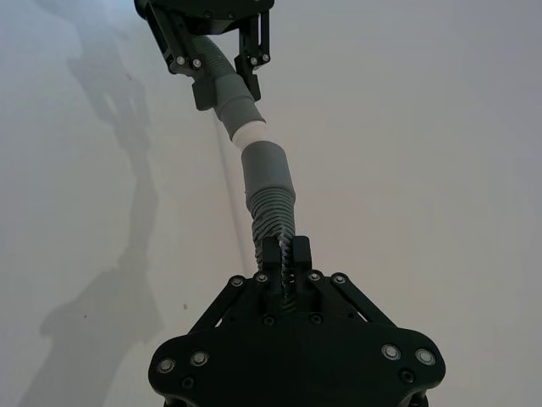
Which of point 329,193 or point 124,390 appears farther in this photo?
point 329,193

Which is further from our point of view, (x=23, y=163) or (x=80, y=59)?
(x=80, y=59)

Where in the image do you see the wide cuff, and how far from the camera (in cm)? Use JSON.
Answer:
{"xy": [262, 170], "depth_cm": 18.8}

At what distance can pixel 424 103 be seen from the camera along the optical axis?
468 millimetres

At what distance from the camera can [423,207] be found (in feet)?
1.386

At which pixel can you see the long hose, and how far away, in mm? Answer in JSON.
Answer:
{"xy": [273, 215], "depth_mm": 177}

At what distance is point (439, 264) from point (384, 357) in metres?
0.342

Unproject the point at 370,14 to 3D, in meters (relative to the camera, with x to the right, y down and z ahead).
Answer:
(0.158, -0.305, 0.534)

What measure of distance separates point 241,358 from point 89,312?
16.2cm

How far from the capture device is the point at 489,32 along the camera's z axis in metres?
0.504

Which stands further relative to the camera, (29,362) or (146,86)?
(146,86)

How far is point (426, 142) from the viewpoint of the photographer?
448 millimetres

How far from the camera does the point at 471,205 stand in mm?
410

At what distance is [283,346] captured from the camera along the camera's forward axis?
0.106 metres

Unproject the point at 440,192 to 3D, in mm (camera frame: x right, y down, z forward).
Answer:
(214, -13, 422)

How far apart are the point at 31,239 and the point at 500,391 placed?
46.7 centimetres

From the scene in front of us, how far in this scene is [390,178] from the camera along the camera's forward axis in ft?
1.475

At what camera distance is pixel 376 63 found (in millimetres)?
509

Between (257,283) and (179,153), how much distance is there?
0.261m
